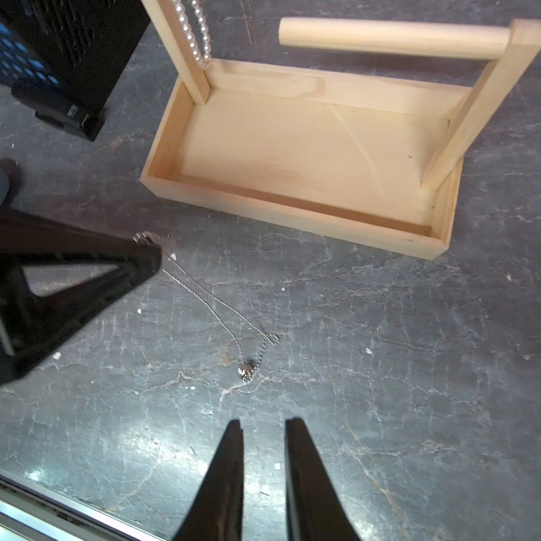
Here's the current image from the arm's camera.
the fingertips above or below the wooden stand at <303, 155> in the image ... below
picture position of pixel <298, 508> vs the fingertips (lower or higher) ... lower
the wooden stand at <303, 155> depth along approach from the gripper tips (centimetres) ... 28.6
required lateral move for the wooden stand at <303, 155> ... right
